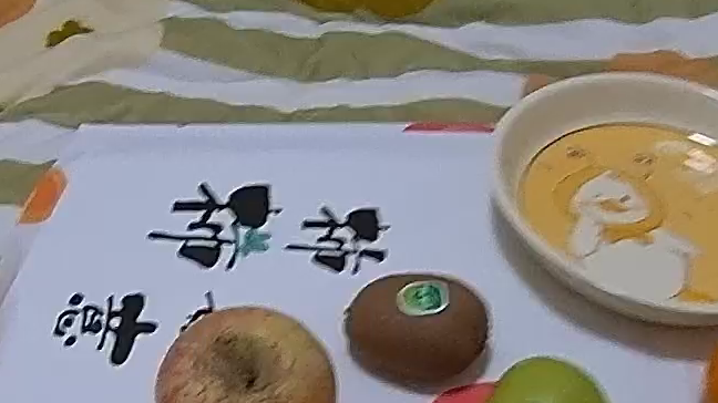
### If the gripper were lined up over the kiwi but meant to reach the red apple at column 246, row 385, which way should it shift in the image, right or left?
Left.

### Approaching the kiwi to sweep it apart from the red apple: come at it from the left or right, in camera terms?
Left.

